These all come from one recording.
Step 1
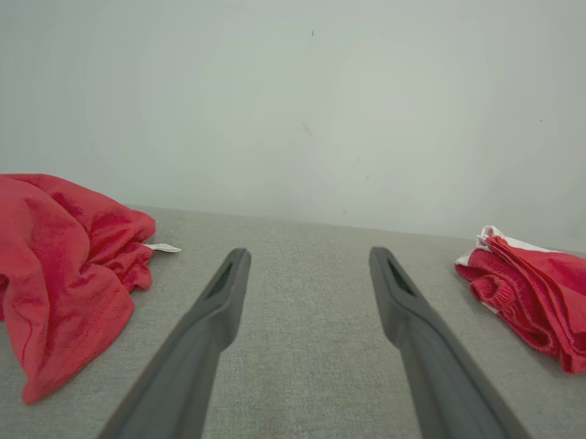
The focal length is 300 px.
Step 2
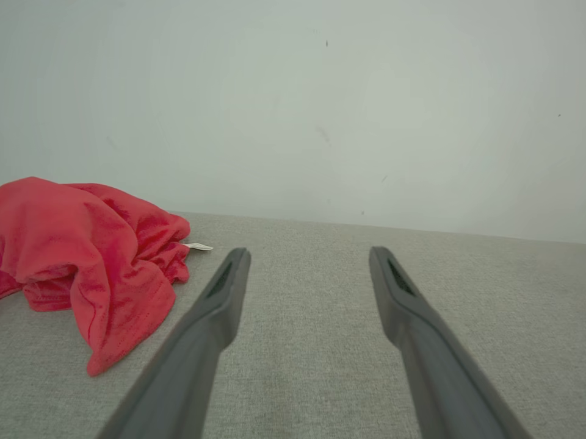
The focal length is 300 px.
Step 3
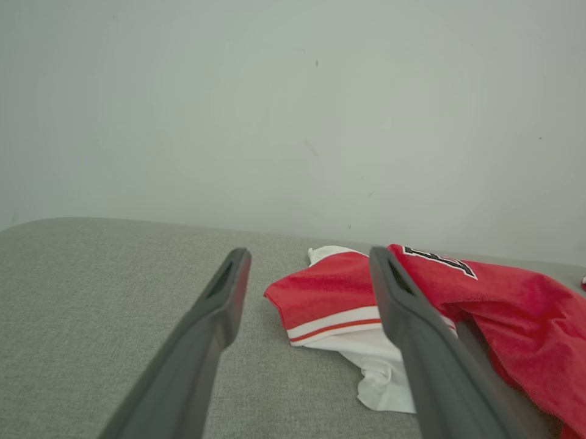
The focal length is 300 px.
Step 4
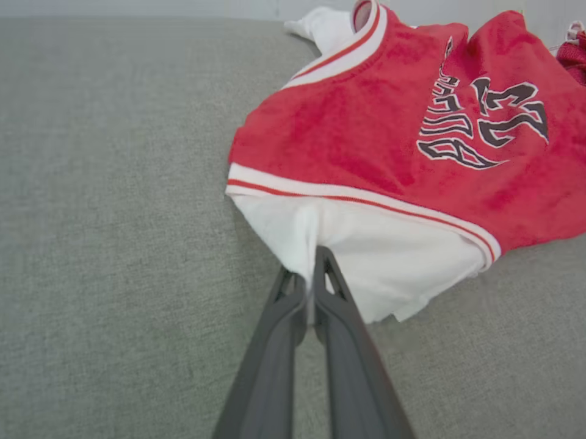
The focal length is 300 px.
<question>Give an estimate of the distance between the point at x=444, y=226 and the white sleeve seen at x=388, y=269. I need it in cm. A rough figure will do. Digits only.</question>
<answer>4</answer>
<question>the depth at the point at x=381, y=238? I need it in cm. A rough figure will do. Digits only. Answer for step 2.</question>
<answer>40</answer>
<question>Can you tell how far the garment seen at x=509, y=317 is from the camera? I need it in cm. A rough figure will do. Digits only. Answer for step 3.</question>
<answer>23</answer>
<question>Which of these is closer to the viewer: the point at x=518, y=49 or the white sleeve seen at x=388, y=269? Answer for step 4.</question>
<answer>white sleeve seen at x=388, y=269</answer>
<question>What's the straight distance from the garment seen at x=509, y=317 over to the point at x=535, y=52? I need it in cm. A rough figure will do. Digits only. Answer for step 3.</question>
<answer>65</answer>
